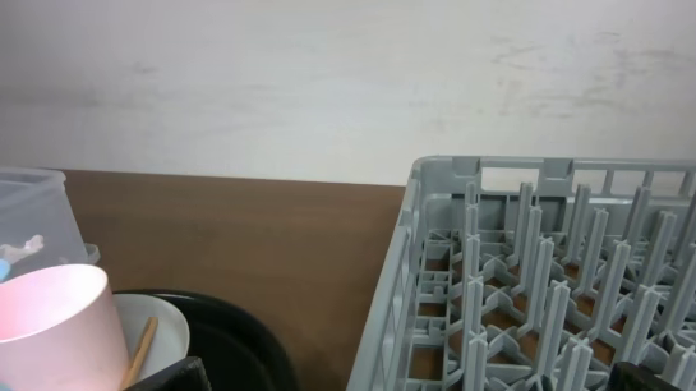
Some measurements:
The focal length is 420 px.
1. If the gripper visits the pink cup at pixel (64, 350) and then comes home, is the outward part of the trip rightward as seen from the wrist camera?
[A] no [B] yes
A
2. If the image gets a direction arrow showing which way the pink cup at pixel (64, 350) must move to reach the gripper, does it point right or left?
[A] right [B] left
A
